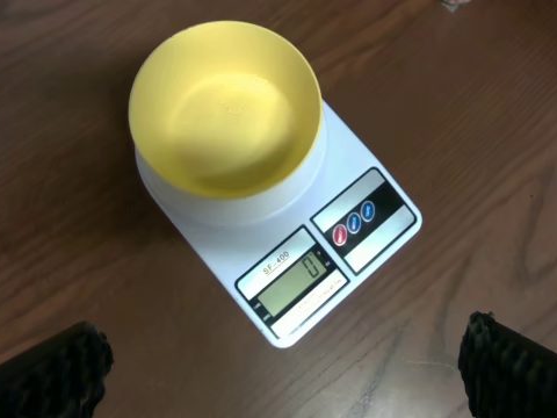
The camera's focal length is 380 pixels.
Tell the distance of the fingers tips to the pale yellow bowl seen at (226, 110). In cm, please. 21.3 cm
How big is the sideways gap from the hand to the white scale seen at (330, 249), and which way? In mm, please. Right: 33 mm
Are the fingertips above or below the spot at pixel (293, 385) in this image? Above
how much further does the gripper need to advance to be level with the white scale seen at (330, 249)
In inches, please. 6.7 in
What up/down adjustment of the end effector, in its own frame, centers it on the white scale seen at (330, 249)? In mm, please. Down: 79 mm
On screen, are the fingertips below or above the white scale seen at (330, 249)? Below
